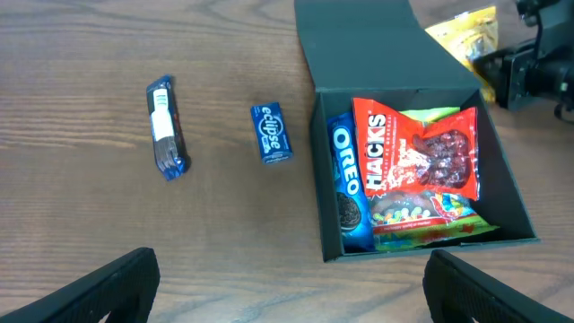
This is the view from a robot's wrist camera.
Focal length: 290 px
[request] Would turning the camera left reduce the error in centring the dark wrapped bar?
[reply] yes
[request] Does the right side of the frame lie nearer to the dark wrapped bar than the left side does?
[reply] no
